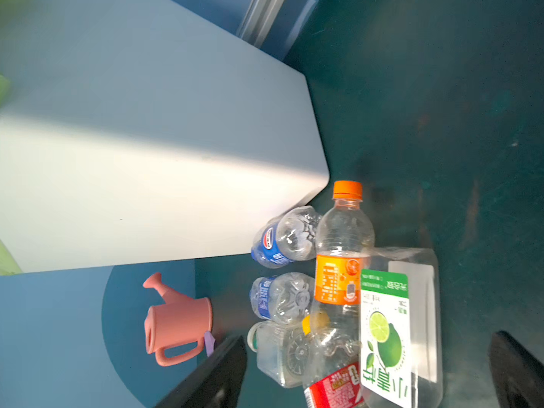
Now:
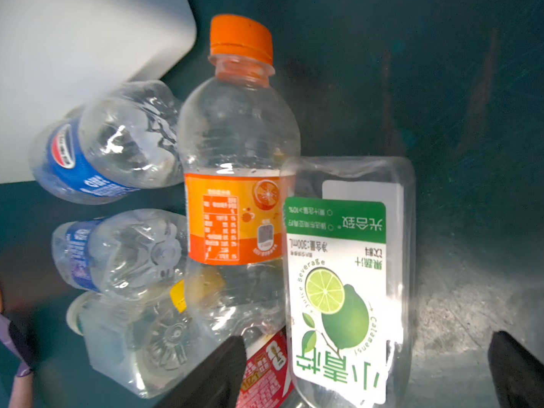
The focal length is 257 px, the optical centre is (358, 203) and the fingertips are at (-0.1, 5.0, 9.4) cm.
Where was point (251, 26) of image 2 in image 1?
[352, 183]
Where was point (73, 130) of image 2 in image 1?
[273, 230]
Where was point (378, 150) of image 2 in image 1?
[417, 243]
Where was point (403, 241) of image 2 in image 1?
[420, 299]
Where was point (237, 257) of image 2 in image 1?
[336, 300]
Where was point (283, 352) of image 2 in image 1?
[357, 370]
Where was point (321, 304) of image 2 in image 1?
[377, 335]
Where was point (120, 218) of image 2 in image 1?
[284, 276]
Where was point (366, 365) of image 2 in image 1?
[400, 380]
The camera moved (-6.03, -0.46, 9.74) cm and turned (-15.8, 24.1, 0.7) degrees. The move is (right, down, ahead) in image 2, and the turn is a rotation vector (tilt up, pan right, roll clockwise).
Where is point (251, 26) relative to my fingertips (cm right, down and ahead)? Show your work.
Match in image 1: (352, 183)
Lens distortion: small, but non-square pixels can throw off triangulation
Depth by eye ≈ 12.7 cm
Right of the camera ≈ -5.3 cm
Down from the camera ≈ -8.2 cm
Offset = (right, down, depth) − fingertips = (-5.3, -8.2, 12.7) − (-0.1, 5.0, 9.4) = (-5.2, -13.2, 3.3) cm
Between the fingers? no
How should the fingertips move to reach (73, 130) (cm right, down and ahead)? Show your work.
Match in image 1: (273, 230)
Lens distortion: small
With the camera's turn undone = (273, 230) rotated by (15.8, -24.1, -0.7) degrees = (121, 157)
Parallax in x = 121 − 73 = 48 px
Pixels from centre = 121 − 358 = -237 px
Depth = (focal length × move right − pixels from centre × move ahead) ÷ parallax = (257 × (-6.03) − (-237) × 9.74) ÷ 48 = (-1549.71 − (-2308.38)) ÷ 48 = 758.67 ÷ 48 = 15.8 cm
Right of the camera ≈ -17.6 cm
Down from the camera ≈ -4.2 cm
Offset = (right, down, depth) − fingertips = (-17.6, -4.2, 15.8) − (-0.1, 5.0, 9.4) = (-17.5, -9.2, 6.4) cm
Between the fingers? no
